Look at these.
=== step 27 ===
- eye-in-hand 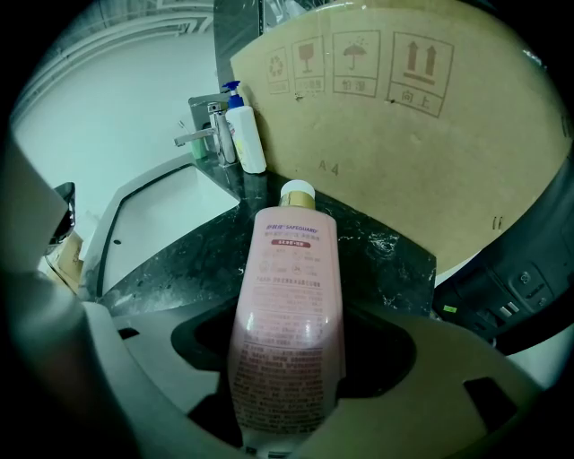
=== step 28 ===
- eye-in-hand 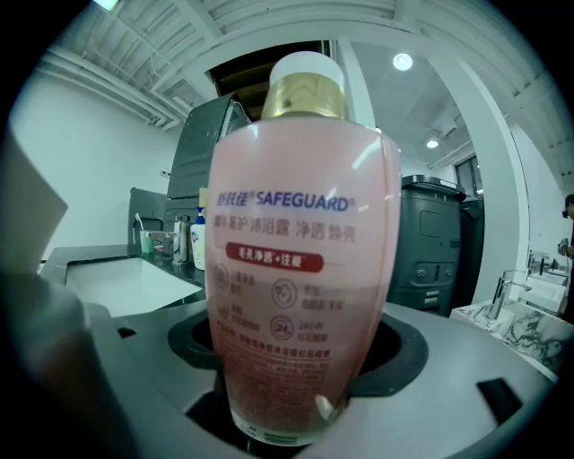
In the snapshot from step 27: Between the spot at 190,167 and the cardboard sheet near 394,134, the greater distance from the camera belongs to the spot at 190,167.
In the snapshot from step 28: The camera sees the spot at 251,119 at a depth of 1010 millimeters.
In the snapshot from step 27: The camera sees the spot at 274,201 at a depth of 219 millimeters.
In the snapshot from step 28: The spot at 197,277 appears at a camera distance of 329 millimeters.
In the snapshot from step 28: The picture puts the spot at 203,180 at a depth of 738 millimeters.
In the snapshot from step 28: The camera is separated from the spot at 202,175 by 740 millimeters.
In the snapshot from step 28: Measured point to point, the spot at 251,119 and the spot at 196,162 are 664 millimeters apart.
